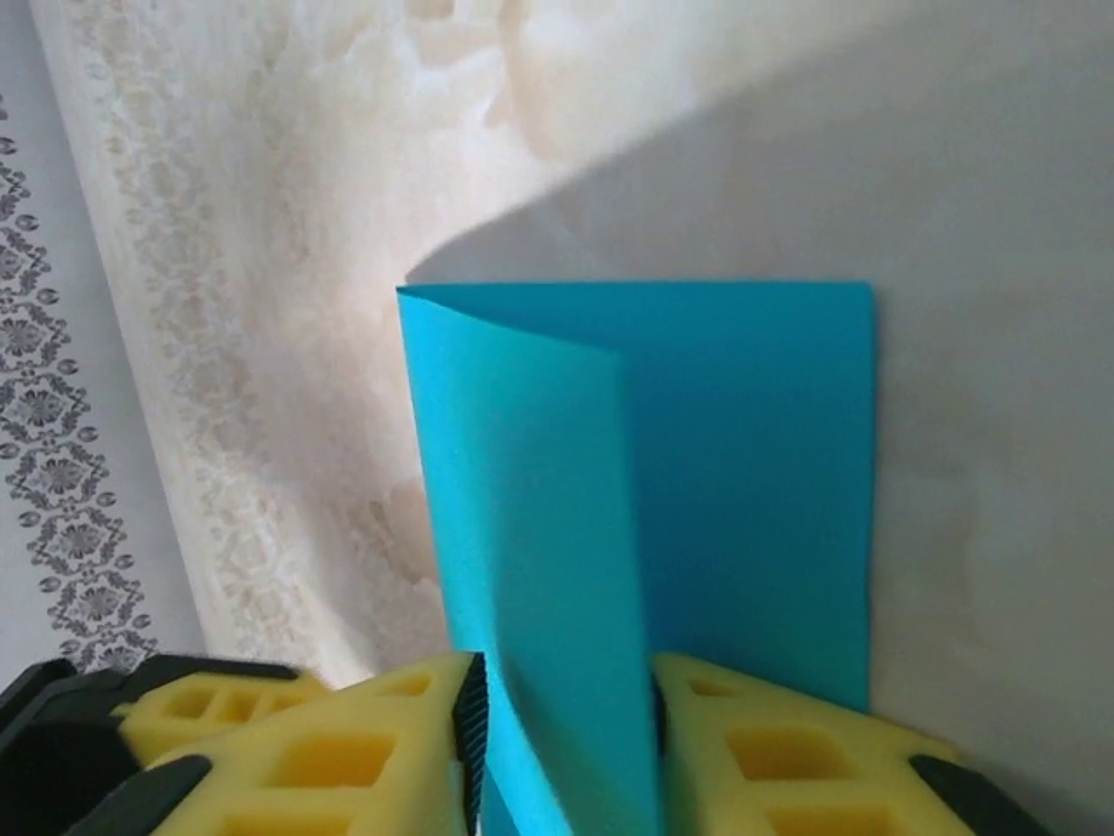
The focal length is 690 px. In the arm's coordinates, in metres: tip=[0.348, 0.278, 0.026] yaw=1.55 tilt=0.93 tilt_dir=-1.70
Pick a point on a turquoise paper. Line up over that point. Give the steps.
Turquoise paper: at (648, 453)
Where the gripper would land: (561, 684)
Gap right in the picture ≈ 0.008 m
Gap up in the picture ≈ 0.035 m
Picture right, in the arm's axes = (cos(yaw), sin(yaw)) = (cos(1.55), sin(1.55)) = (0.021, 1.000)
Picture up, in the arm's axes = (-sin(yaw), cos(yaw)) = (-1.000, 0.021)
Move = gap right · picture right + gap up · picture up = 0.008 · (0.021, 1.000) + 0.035 · (-1.000, 0.021) = (-0.035, 0.009) m
New position = tip + move = (0.348, 0.278) + (-0.035, 0.009) = (0.313, 0.287) m
Distance to move = √((-0.035)² + 0.009²) = 0.036 m
Lined up before the move (within 0.02 m)? 0.036 ≥ 0.02, so no
